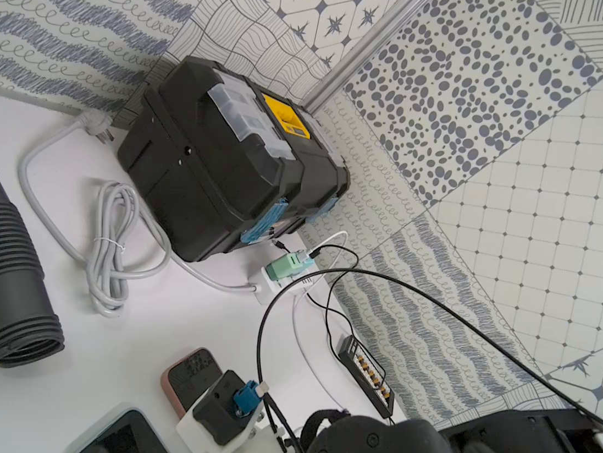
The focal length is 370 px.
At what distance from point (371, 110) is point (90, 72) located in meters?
0.539

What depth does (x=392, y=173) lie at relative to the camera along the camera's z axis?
0.794 meters

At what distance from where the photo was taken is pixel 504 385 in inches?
26.99

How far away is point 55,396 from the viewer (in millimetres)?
271

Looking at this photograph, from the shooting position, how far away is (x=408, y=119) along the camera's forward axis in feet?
2.572

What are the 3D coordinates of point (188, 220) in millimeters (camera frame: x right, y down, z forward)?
(-143, -6, 462)

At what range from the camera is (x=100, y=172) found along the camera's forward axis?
46.3 cm

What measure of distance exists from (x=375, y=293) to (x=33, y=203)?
63.3cm

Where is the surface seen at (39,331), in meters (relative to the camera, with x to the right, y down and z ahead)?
(-0.190, 0.071, 0.255)

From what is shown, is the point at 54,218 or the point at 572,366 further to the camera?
the point at 572,366

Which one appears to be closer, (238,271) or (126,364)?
(126,364)

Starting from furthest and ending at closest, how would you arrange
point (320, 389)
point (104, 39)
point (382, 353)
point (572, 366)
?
point (382, 353) → point (572, 366) → point (320, 389) → point (104, 39)

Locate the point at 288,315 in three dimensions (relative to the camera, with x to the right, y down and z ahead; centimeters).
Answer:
(-2.3, 14.0, 60.4)

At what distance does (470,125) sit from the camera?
2.393 feet

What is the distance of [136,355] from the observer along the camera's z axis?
346mm

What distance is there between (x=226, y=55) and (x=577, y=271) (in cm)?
67.9

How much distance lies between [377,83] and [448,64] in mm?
138

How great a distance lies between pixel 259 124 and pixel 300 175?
0.082 metres

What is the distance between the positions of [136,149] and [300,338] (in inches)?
13.95

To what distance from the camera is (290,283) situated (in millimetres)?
607

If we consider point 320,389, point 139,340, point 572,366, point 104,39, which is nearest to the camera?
point 139,340

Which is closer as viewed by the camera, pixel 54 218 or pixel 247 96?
pixel 54 218

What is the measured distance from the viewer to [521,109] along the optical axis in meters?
0.693
